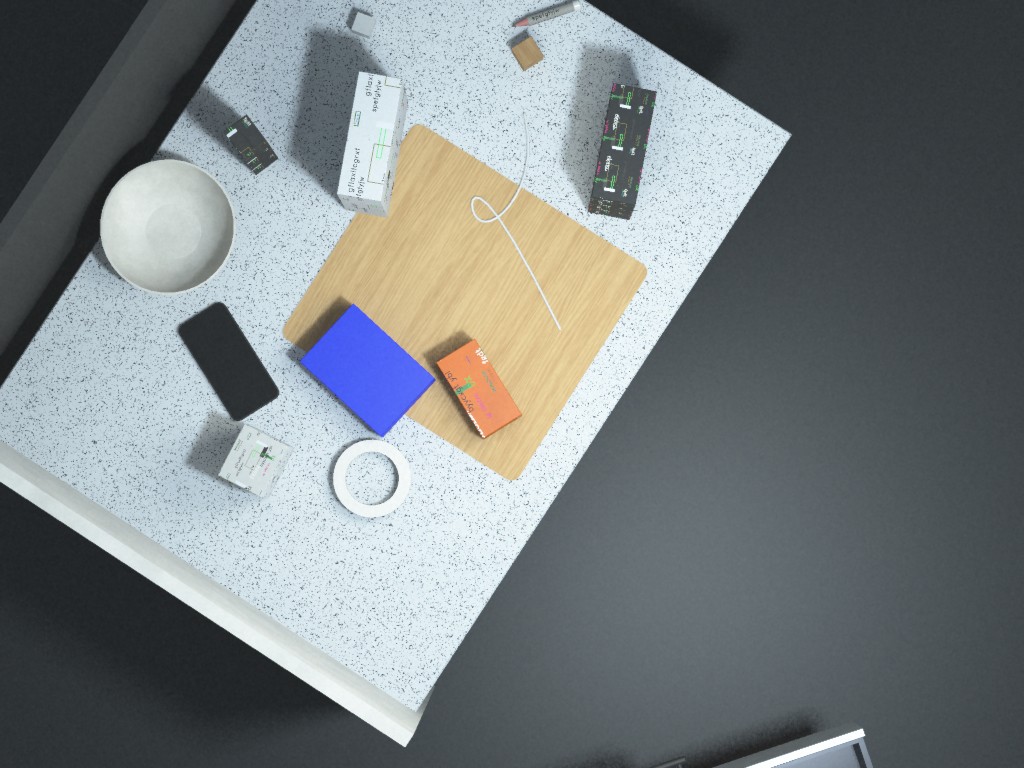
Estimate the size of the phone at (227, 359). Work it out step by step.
Physical span ≈ 15.9 cm
Opposite edges: (199, 314), (258, 409)
Span in the image = √((258 − 199)² + (409 − 314)²) = 112 px
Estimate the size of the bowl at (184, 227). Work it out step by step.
Physical span ≈ 18.9 cm
Opposite edges: (100, 227), (235, 227)
Span in the image = 235 − 100 = 135 px
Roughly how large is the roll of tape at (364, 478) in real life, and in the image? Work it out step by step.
Physical span ≈ 10.8 cm
Opposite edges: (333, 478), (410, 478)
Span in the image = 410 − 333 = 77 px
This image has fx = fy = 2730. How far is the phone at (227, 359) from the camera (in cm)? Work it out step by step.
Distance = focal length × physical span ÷ span in the image = 2730 × 15.9 ÷ 112 = 387.6 cm
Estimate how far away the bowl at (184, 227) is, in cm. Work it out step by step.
Distance = focal length × physical span ÷ span in the image = 2730 × 18.9 ÷ 135 = 382.2 cm
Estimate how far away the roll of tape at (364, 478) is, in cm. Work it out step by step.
Distance = focal length × physical span ÷ span in the image = 2730 × 10.8 ÷ 77 = 382.9 cm
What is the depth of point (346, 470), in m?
3.84
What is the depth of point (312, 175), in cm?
387.7
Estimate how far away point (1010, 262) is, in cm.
453.3
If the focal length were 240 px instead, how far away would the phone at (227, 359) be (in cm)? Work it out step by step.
Distance = focal length × physical span ÷ span in the image = 240 × 15.9 ÷ 112 = 34.1 cm
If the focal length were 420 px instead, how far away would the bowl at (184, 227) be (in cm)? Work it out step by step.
Distance = focal length × physical span ÷ span in the image = 420 × 18.9 ÷ 135 = 58.8 cm
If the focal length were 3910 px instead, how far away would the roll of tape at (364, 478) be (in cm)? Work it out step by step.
Distance = focal length × physical span ÷ span in the image = 3910 × 10.8 ÷ 77 = 548.4 cm
